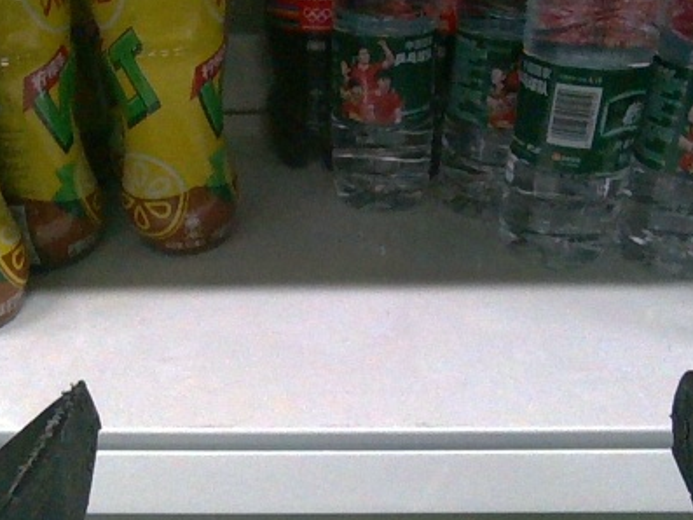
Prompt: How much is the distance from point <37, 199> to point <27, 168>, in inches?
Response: That's roughly 0.7 inches.

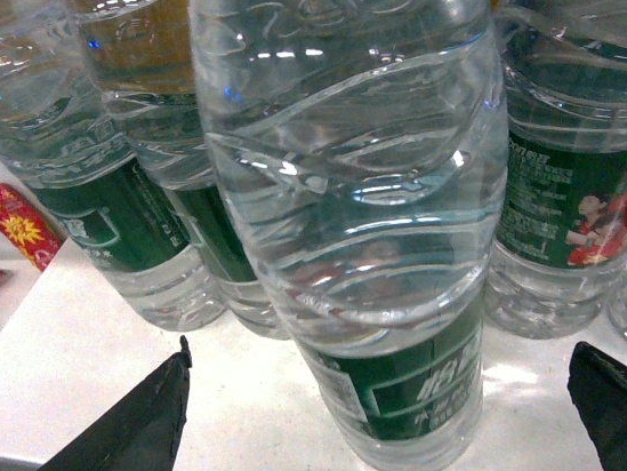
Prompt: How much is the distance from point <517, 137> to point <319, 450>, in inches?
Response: That's roughly 6.1 inches.

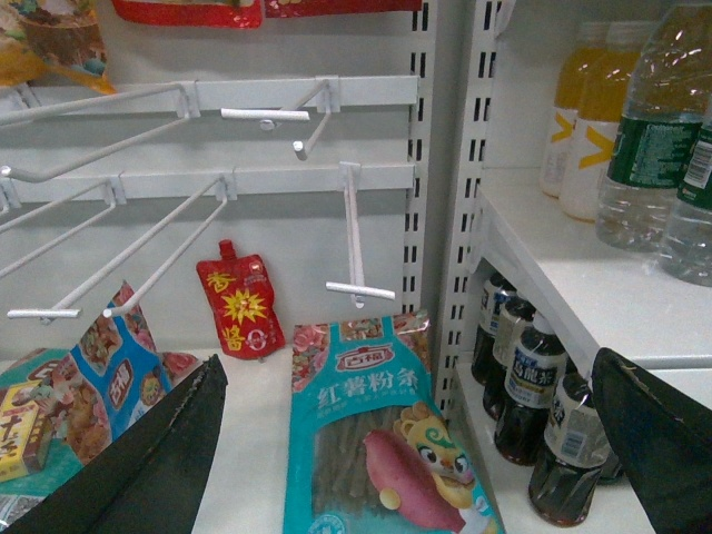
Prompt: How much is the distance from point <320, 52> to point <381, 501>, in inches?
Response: That's roughly 17.9 inches.

